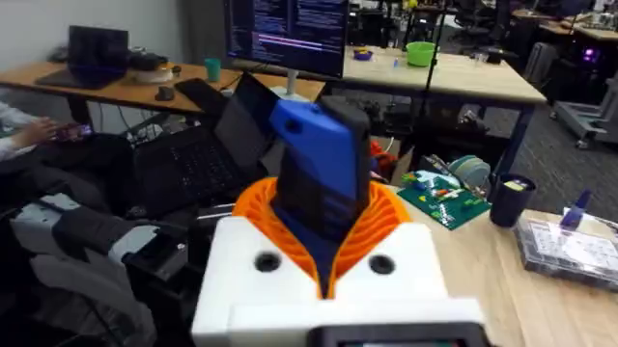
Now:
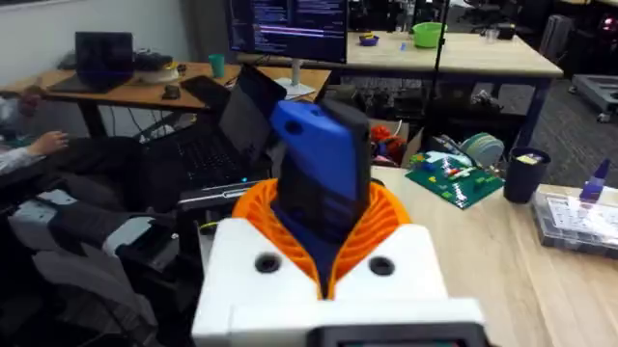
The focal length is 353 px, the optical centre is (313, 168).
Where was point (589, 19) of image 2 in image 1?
[572, 49]
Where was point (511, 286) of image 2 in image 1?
[495, 308]
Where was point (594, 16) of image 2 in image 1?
[576, 47]
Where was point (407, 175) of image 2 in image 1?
[398, 193]
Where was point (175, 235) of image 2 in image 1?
[181, 245]
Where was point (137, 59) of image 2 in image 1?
[132, 57]
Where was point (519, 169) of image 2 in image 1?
[505, 194]
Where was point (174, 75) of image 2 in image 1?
[168, 76]
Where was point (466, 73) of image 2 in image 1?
[455, 94]
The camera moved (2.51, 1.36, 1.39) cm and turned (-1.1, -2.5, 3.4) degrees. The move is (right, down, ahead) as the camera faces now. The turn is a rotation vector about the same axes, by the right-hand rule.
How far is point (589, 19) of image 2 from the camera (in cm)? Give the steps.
Match in image 1: (572, 49)
Lens distortion: small
With the camera's turn undone = (572, 49) rotated by (1.1, 2.5, -3.4) degrees = (590, 21)
Parallax in y = 21 - 19 = 2 px, too small to triangulate
Estimated depth ~ 390.6 cm
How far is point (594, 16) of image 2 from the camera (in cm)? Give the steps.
Match in image 1: (576, 47)
Lens distortion: small
With the camera's turn undone = (576, 47) rotated by (1.1, 2.5, -3.4) degrees = (595, 19)
Parallax in y = 19 - 16 = 3 px, too small to triangulate
Estimated depth ~ 385.6 cm
